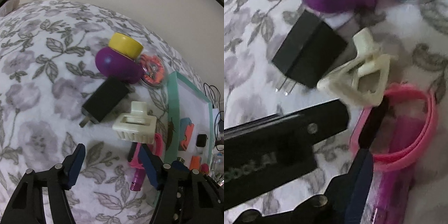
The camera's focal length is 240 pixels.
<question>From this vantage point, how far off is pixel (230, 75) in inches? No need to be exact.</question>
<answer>11 in.</answer>
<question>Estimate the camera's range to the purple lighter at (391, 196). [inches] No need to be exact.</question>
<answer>6 in.</answer>
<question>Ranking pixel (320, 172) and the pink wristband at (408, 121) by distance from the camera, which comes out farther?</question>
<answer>Pixel (320, 172).</answer>
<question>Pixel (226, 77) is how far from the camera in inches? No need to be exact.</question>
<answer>11 in.</answer>
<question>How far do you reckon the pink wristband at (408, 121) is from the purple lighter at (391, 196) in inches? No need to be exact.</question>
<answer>2 in.</answer>
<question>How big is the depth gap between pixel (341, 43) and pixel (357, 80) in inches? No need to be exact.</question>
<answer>2 in.</answer>
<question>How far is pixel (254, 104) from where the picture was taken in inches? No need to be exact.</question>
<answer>9 in.</answer>
